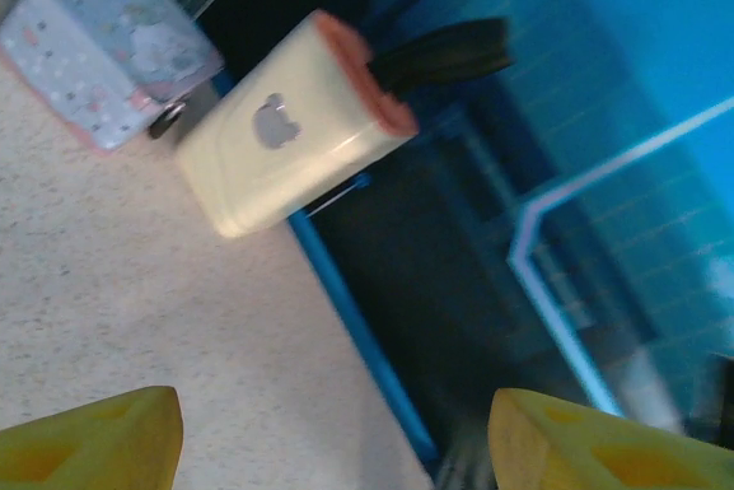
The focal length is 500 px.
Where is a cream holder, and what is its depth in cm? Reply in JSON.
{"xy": [289, 133], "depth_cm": 44.4}
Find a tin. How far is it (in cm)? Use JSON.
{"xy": [98, 42], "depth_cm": 37.7}
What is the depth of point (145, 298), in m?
0.390
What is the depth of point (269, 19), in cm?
68.0
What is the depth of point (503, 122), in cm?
56.5
